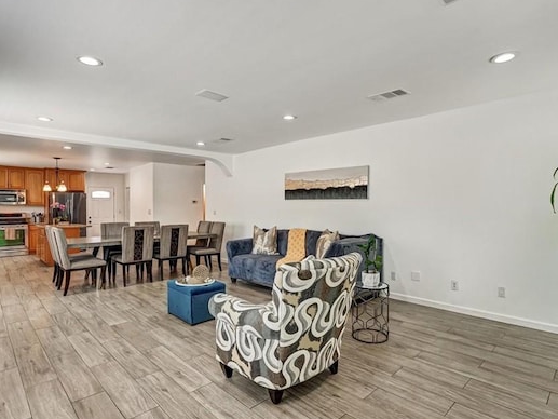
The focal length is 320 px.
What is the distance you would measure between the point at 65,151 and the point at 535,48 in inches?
298

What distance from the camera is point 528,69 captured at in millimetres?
2763

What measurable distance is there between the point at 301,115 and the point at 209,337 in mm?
2889

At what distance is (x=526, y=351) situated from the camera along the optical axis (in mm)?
2798

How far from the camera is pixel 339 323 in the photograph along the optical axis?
2.31 m

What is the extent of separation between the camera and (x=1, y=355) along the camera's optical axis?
2.87 m

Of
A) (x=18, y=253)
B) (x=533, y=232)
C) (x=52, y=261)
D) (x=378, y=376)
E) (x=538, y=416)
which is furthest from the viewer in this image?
(x=18, y=253)

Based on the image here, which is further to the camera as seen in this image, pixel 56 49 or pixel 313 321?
pixel 56 49

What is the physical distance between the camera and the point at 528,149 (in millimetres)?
3359

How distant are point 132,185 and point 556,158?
9909 millimetres

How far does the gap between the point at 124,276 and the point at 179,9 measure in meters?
4.62

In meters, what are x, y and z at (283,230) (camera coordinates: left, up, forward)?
(-0.09, -0.38, 5.67)

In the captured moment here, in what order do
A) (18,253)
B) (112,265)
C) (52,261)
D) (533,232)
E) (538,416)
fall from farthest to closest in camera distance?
(18,253)
(52,261)
(112,265)
(533,232)
(538,416)

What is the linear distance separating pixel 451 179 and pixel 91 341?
4.41 metres

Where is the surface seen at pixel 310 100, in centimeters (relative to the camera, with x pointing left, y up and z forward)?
(-36, 123, 362)

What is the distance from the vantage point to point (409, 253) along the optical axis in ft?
14.2

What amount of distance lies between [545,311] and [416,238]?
155 cm

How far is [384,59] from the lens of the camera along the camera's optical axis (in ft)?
8.52

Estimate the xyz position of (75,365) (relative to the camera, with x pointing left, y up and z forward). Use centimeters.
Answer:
(169, -130, 269)

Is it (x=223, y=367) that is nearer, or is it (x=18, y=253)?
(x=223, y=367)

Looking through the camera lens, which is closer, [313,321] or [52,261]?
[313,321]

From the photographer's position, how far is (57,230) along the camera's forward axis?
15.5 ft

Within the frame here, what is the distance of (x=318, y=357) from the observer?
2196mm
